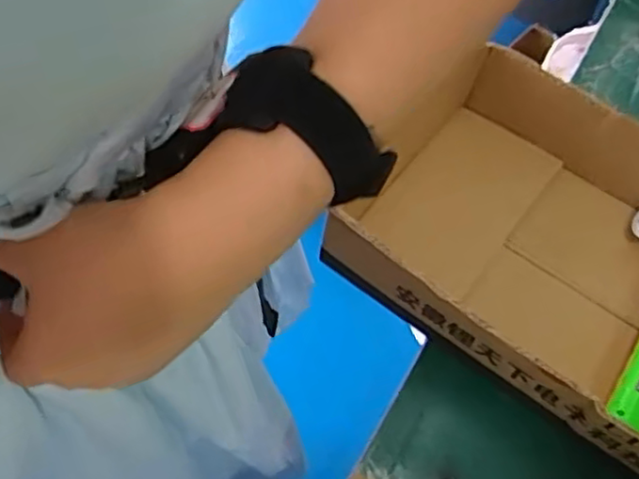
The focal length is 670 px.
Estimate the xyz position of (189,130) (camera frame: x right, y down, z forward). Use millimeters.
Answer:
(-53, -45, 274)

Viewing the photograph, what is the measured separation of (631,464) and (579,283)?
0.137 metres

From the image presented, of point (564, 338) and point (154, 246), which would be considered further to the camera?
point (564, 338)

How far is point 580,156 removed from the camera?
55.1cm

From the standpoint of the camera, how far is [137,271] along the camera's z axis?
223 mm

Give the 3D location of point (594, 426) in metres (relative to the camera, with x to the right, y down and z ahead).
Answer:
(0.166, 0.113, 0.413)

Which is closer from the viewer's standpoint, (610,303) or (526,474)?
(526,474)

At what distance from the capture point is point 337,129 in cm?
24.1

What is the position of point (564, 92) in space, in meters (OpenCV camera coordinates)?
(0.193, -0.116, 0.542)

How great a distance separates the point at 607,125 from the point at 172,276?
0.421m

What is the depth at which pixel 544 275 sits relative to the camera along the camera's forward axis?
1.667 ft

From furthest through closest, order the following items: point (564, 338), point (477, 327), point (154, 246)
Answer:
point (564, 338), point (477, 327), point (154, 246)

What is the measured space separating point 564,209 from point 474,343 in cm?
16.2

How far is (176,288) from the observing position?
22.4cm

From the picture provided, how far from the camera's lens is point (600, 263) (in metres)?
0.512

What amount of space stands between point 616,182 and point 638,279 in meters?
0.082

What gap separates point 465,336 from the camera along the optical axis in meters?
0.442

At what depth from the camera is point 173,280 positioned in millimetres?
222

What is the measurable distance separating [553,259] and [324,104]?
328 mm

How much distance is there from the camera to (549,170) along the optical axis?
56.1 centimetres

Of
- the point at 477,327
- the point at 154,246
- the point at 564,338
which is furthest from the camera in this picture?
the point at 564,338
